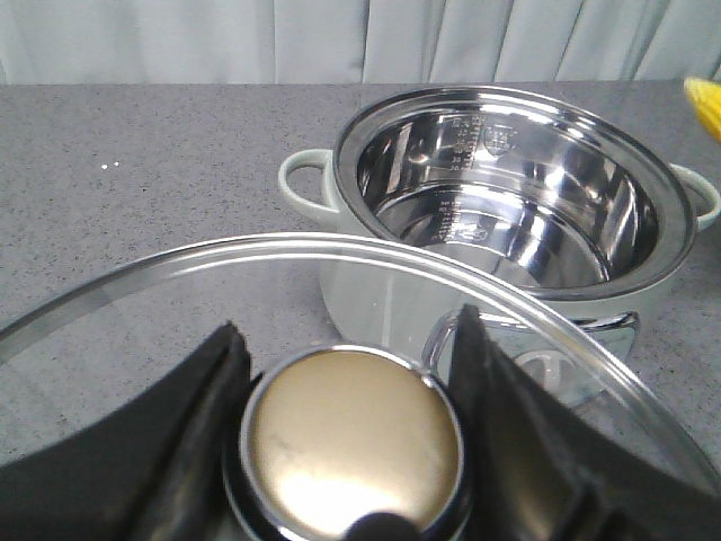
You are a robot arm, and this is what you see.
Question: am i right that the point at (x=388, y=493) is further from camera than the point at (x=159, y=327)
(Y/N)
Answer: N

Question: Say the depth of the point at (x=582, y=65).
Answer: 79.7 centimetres

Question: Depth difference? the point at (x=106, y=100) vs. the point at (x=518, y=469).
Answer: 57.6 centimetres

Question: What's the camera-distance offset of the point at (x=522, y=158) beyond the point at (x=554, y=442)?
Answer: 38.7 centimetres

